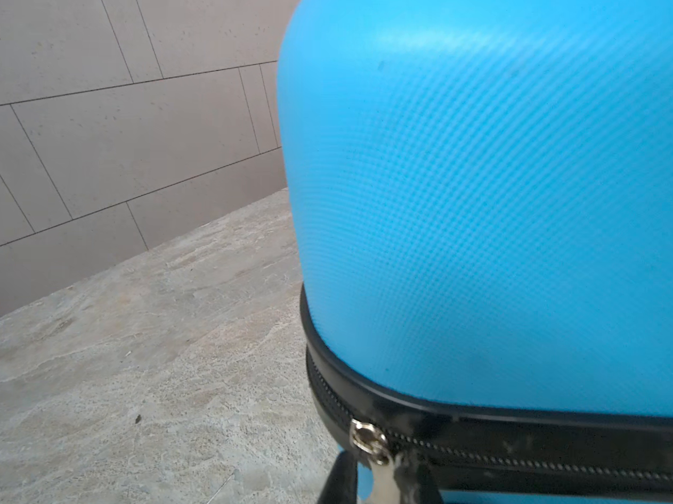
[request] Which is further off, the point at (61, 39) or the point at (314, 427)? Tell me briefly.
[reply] That would be the point at (61, 39).
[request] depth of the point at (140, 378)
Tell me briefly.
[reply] Depth: 11.7 inches.
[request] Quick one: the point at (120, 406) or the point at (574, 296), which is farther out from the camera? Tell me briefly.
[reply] I think the point at (120, 406).
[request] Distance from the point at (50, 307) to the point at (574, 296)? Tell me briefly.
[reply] Looks like 19.5 inches.
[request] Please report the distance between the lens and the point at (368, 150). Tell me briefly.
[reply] That's 2.7 inches.
